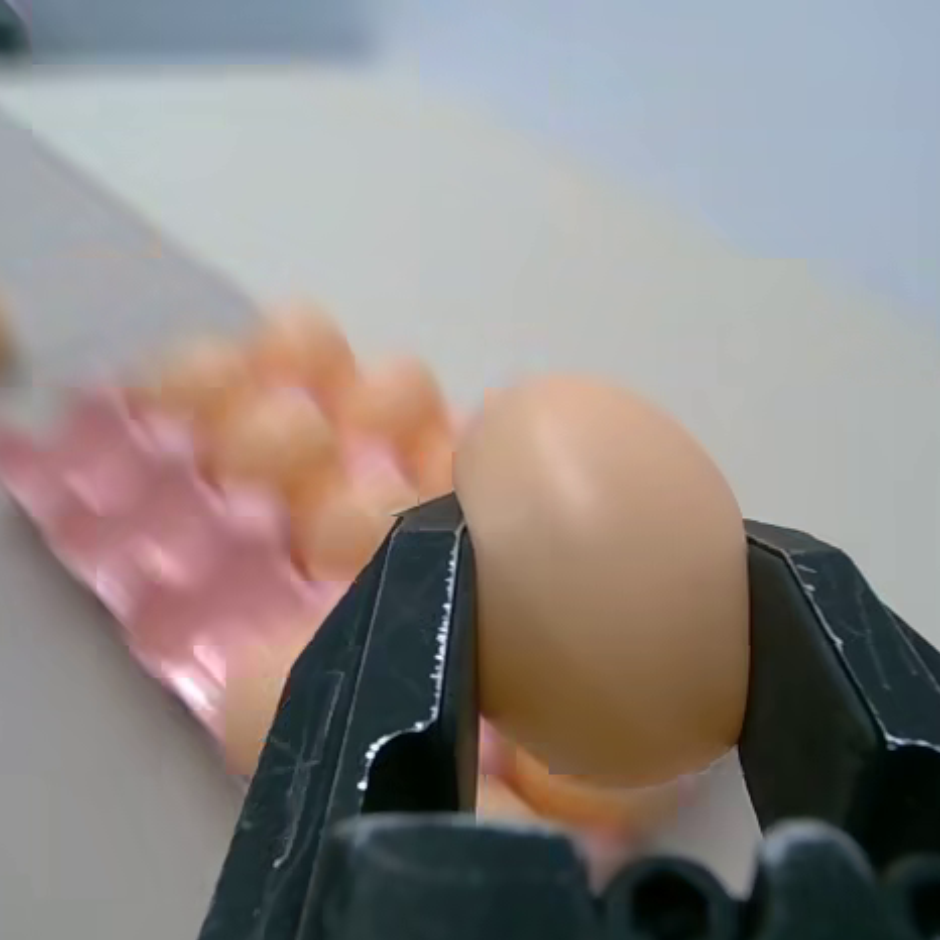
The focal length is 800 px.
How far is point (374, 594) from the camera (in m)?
0.07
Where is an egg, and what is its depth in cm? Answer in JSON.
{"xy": [600, 513], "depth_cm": 8.1}
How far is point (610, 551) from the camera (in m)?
0.08
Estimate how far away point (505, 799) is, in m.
0.18
